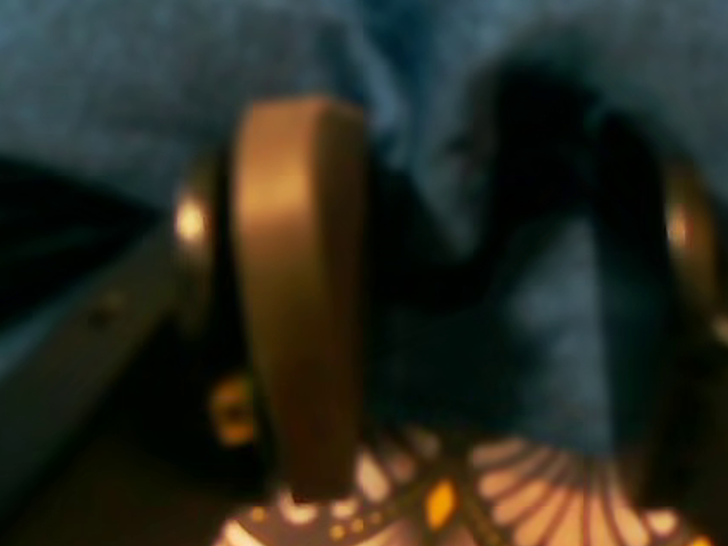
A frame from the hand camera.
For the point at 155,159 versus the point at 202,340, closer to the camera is the point at 202,340.
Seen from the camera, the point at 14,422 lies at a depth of 7.3 cm.
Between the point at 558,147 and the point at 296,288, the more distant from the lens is the point at 558,147.
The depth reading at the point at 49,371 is 7.9 cm.
